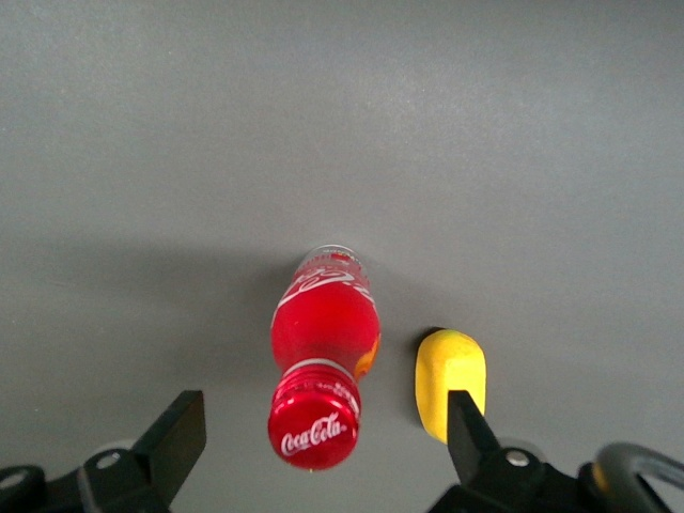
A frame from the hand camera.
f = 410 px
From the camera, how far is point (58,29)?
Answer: 26.6 centimeters.
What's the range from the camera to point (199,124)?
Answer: Point (199,124) sits about 27.8 centimeters away.
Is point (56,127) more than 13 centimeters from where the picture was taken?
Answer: Yep.
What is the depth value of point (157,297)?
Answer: 29.9 centimeters or so.
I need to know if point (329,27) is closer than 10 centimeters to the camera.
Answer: Nope.
